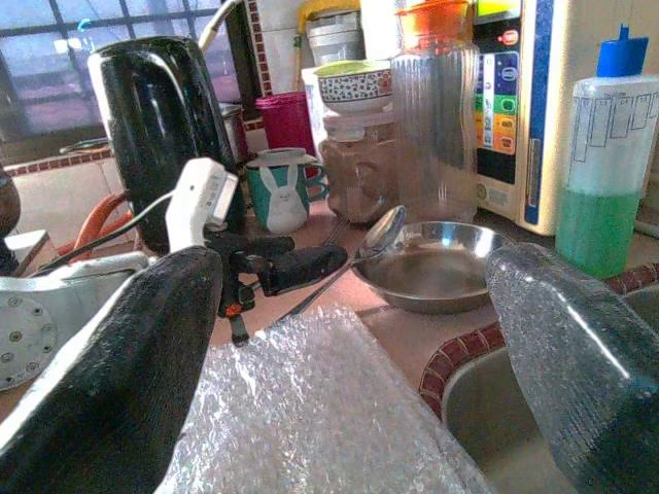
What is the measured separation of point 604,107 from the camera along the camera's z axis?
0.319 meters

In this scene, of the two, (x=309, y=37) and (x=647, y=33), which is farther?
(x=309, y=37)

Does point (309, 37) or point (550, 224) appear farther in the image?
point (309, 37)

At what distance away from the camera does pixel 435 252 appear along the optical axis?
17.65 inches

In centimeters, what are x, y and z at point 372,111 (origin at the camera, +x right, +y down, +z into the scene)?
(5.2, -15.8, 50.3)

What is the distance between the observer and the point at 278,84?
0.923 metres

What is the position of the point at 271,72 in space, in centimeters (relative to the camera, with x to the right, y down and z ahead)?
(-12.9, -37.2, 91.0)

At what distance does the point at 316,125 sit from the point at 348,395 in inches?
17.80

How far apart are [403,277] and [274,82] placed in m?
0.664

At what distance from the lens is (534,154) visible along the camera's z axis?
0.403 meters

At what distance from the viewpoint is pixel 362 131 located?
1.645ft

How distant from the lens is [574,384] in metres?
0.067

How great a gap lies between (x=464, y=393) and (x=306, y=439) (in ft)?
0.464

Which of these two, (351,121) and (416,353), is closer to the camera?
(416,353)

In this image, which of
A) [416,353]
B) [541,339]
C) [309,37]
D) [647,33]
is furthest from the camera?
[309,37]

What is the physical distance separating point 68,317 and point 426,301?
254mm

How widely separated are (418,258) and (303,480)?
0.270 m

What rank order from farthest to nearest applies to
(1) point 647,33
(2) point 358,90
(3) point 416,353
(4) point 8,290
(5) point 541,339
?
(2) point 358,90
(1) point 647,33
(3) point 416,353
(4) point 8,290
(5) point 541,339

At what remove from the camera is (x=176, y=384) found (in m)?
0.072

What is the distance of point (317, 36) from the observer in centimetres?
81.3

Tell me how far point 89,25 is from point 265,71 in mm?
381

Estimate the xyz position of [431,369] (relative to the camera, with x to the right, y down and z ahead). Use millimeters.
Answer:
(77, 97, 308)

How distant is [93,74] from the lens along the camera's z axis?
0.486 metres
